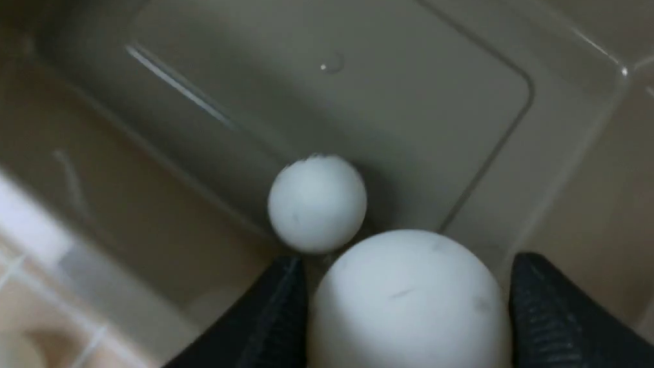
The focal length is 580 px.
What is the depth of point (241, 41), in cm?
27.3
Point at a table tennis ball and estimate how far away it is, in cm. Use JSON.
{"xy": [408, 312], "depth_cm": 9.6}
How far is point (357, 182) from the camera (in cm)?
23.4
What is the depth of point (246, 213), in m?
0.259
